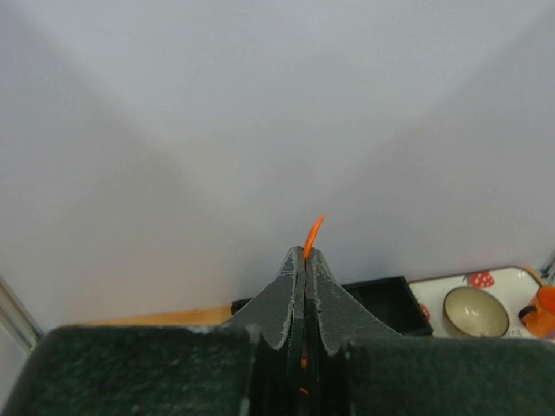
Determine the distance from the spot at (x=284, y=122) to the spot at (x=306, y=27). (Unit: mm) Leave out the unit.
134
What distance separates the spot at (x=268, y=174) from the camera (mm)? Leave out the unit.
617
Tell me the distance from the viewpoint to the spot at (x=6, y=396). (Unit: mm) Leave out the unit.
685
Give me the range from the camera to the spot at (x=306, y=27). (Unit: mm) Leave out the unit.
479
What distance is the spot at (x=280, y=37) from the camera at (mm)? Leave out the unit.
484
is the spot at (x=267, y=138) further away than 320 mm from cam
yes
How far is the spot at (x=372, y=55) from where the picture was taken (mm)? Leave out the unit.
513
What's the distance to the spot at (x=284, y=122) from the camera position (mm)? Leave out the unit.
560
